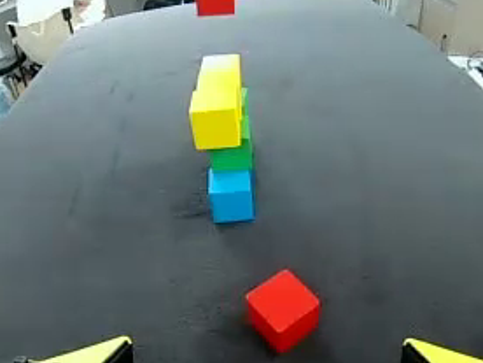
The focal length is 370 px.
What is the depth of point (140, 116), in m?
0.396
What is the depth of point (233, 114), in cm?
22.7
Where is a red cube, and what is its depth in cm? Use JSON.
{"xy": [280, 306], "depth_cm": 19.5}
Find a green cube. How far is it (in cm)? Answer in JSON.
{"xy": [235, 158], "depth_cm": 26.4}
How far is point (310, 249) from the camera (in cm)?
25.6
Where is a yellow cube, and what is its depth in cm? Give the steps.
Pixel: (216, 106)
Edge pixels: (189, 119), (238, 117)
Size in the image = √((238 − 189)² + (119 − 117)²) = 49 px
Physical size ≈ 3.1 cm
Distance from the camera = focal length × physical size ÷ size in the image = 370 × 3.1 ÷ 49 = 23.4 cm
